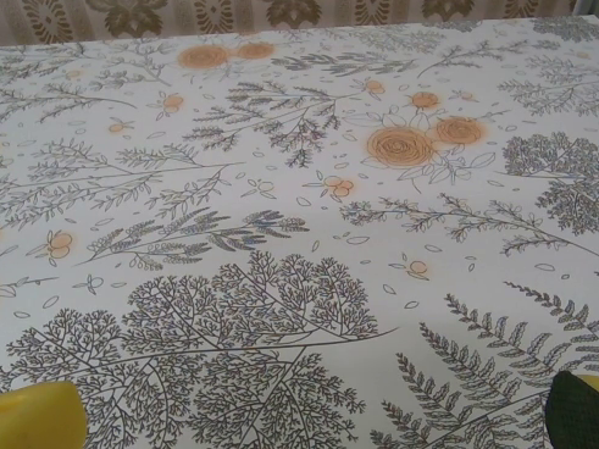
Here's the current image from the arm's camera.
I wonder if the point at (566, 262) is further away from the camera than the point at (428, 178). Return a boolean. False
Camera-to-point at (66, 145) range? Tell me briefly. Approximately 11.7 inches.
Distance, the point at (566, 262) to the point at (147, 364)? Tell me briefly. Close to 7.6 inches.
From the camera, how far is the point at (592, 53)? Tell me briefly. Its depth is about 14.2 inches.
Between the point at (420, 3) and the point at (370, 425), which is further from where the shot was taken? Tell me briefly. Looks like the point at (420, 3).
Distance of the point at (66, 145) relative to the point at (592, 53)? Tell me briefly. 15.3 inches or so.
